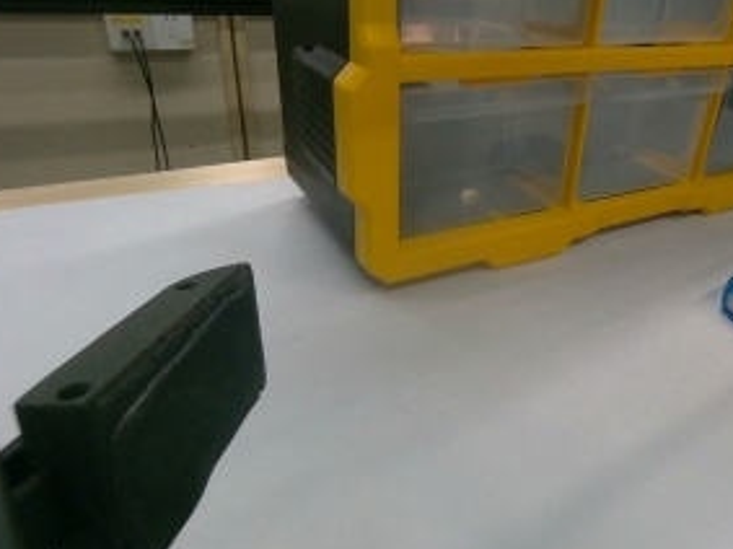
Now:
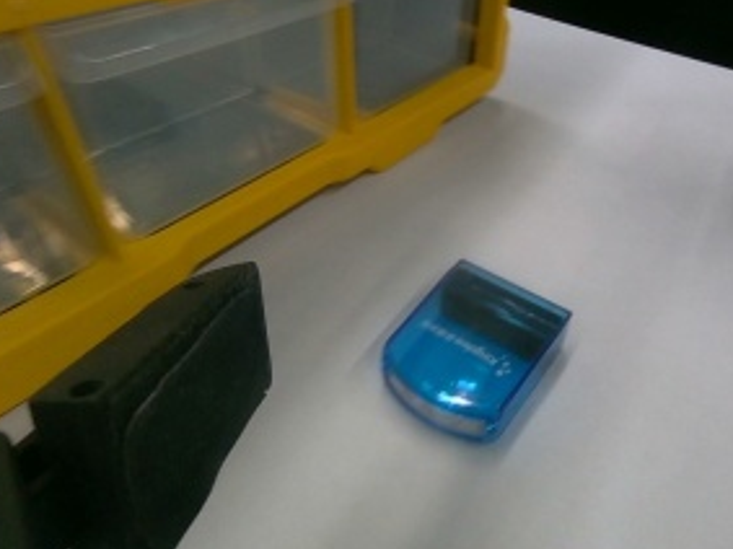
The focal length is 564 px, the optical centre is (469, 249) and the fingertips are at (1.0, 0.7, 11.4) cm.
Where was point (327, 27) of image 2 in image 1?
[703, 106]
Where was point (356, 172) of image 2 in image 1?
[693, 207]
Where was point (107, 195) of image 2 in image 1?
[576, 170]
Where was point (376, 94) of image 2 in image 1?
[715, 162]
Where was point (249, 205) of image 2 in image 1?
[633, 204]
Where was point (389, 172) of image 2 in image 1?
[712, 216]
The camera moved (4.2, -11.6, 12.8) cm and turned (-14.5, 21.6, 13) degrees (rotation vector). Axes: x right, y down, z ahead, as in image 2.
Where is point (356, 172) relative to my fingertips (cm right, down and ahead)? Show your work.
In image 1: (693, 207)
Lens distortion: small
Without the rotation = (693, 207) rotated by (14.5, -21.6, -13) degrees = (445, 39)
Shift in y = 39 - 172 = -133 px
Pixels from centre = 39 - 249 = -210 px
Depth = (focal length × move down - pixels from centre × move ahead) / shift = (564 × (-11.6) - (-210) × 12.8) / (-133) = (-6542.4 - (-2688)) / (-133) = -3854.4 / (-133) = 29.0 cm
Right of the camera = (x - centre x) × depth / focal length = (356 - 469) × 29.0 / 564 = -5.8 cm
Down from the camera = (y - centre y) × depth / focal length = (172 - 249) × 29.0 / 564 = -4.0 cm
From the fingertips = (right, down, depth) - fingertips = (-5.8, -4.0, 29.0) - (1.0, 0.7, 11.4) = (-6.8, -4.7, 17.6) cm
Would the fingertips close on that exact spot? no
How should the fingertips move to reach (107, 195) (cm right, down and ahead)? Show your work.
In image 1: (576, 170)
Lens distortion: small
Without the rotation = (576, 170) rotated by (14.5, -21.6, -13) degrees = (321, 15)
Shift in x = 321 - 107 = 214 px
Pixels from centre = 321 - 469 = -148 px
Depth = (focal length × move right - pixels from centre × move ahead) / shift = (564 × 4.2 - (-148) × 12.8) / 214 = (2368.8 - (-1894.4)) / 214 = 4263.2 / 214 = 19.9 cm
Right of the camera = (x - centre x) × depth / focal length = (107 - 469) × 19.9 / 564 = -12.8 cm
Down from the camera = (y - centre y) × depth / focal length = (195 - 249) × 19.9 / 564 = -1.9 cm
From the fingertips = (right, down, depth) - fingertips = (-12.8, -1.9, 19.9) - (1.0, 0.7, 11.4) = (-13.8, -2.6, 8.5) cm
Would the fingertips close on that exact spot? no
